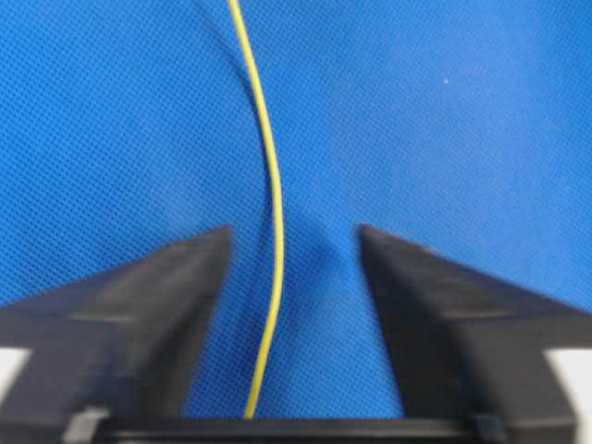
From where the camera stands, is the point at (442,167) or the point at (167,161) closer? Answer in a sentence.

The closer one is the point at (167,161).

What is the distance between the camera and the point at (540,206)? Answer in a sentence.

The depth is 19 centimetres.

Work out how far the point at (85,236) is from the camera's viewpoint. Tell me briefly.

About 15 centimetres from the camera.

distance from the point at (329,323) to the point at (442,167)? Tell me briefly.

approx 6 centimetres

If I'm looking through this camera, how far away is the point at (329,323)? Tell me briefly.

Estimated at 17 centimetres.

From the camera, how far is the point at (413,21)? Tell me briefly.

About 18 centimetres from the camera.

The point at (345,409) — depth? Answer in a sentence.

The depth is 17 centimetres.

